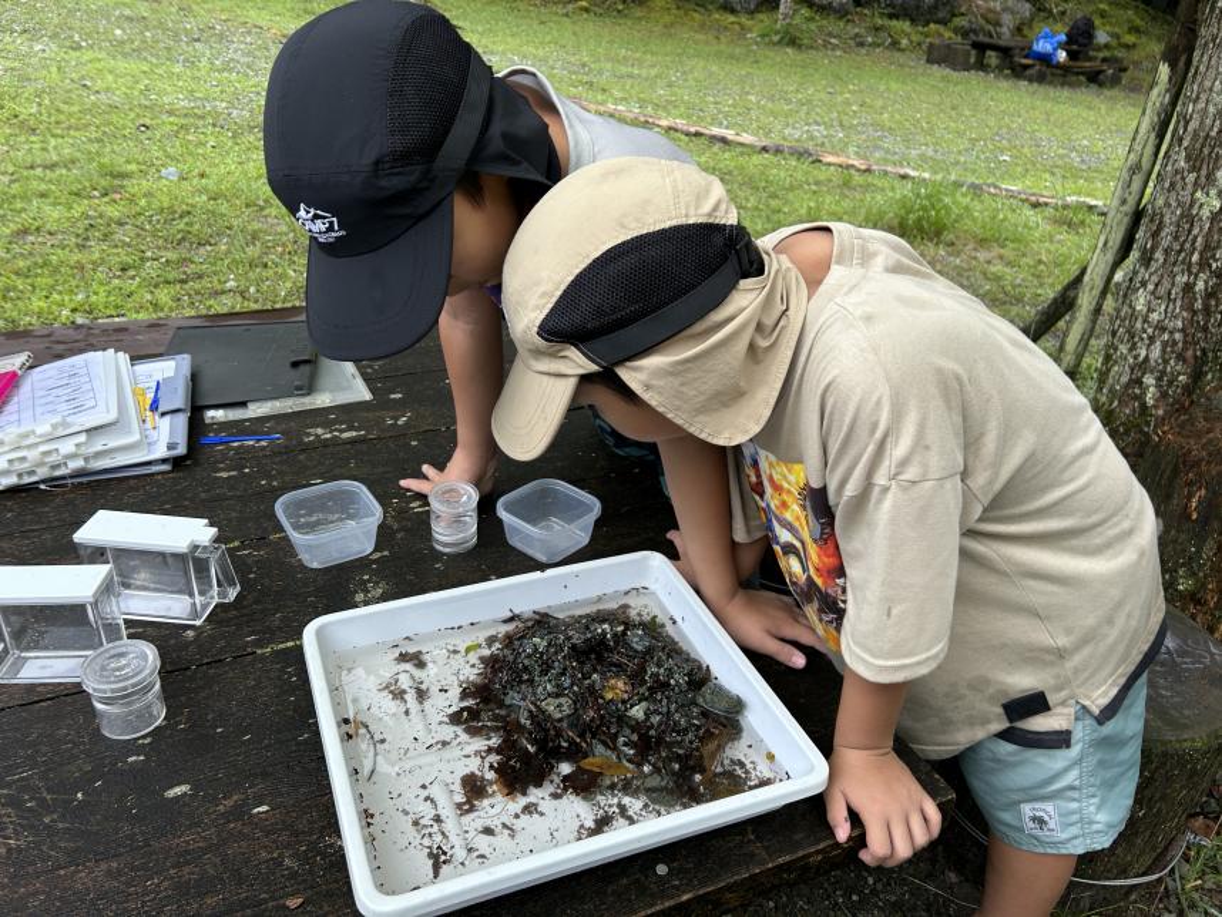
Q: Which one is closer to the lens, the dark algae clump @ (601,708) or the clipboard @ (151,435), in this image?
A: dark algae clump
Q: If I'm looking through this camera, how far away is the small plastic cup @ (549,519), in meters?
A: 1.290
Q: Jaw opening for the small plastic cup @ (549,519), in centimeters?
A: 9.8
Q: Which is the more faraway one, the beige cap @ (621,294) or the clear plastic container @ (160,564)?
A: clear plastic container
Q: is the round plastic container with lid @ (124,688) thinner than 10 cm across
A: yes
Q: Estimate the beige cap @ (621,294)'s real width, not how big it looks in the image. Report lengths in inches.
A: 6.6
